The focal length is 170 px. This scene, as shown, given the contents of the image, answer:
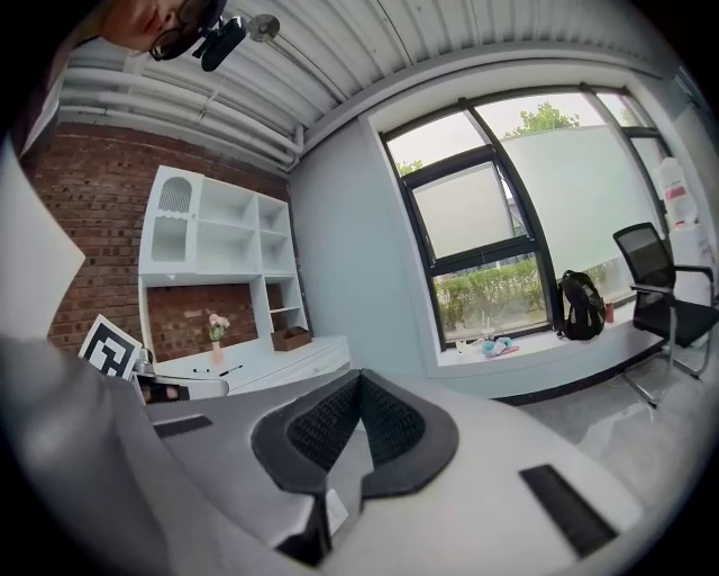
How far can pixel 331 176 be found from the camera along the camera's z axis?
1.47 metres

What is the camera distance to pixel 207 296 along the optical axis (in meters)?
0.93

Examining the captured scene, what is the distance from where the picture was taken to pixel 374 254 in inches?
50.39

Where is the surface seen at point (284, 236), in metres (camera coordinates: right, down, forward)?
(-0.612, -0.409, 1.287)

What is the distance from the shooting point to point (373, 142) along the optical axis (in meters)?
1.25

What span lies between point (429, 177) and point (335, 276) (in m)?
1.23

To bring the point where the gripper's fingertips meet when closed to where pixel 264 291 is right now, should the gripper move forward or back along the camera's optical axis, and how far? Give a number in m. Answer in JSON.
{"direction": "forward", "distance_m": 0.922}

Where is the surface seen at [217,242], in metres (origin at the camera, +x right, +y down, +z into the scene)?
(-1.014, -0.318, 0.980)

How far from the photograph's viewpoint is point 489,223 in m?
1.13

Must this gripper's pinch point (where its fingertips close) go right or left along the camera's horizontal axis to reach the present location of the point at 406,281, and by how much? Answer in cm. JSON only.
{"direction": "right", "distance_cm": 33.1}

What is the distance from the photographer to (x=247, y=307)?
45.82 inches

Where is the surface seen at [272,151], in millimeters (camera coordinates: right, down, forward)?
(-869, -1348, 1311)

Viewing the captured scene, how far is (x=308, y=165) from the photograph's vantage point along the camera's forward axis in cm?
163.4

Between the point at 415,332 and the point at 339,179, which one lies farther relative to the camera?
the point at 339,179

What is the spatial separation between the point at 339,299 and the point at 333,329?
11.03 inches

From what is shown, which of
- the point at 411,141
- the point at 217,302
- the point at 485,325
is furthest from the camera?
the point at 411,141

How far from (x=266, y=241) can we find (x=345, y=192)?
79.2cm

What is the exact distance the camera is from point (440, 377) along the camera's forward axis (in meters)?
1.05

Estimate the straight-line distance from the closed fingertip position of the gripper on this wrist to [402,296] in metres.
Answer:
1.12

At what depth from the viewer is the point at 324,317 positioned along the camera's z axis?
1.53 meters

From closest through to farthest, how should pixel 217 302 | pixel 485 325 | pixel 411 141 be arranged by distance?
pixel 217 302, pixel 485 325, pixel 411 141

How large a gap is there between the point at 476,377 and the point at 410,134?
223.3 centimetres

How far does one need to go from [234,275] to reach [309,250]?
816mm

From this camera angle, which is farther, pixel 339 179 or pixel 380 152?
pixel 339 179

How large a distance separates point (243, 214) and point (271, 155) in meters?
0.82

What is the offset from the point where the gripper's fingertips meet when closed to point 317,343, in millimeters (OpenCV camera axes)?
(-258, 298, 902)

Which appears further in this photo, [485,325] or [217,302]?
[485,325]
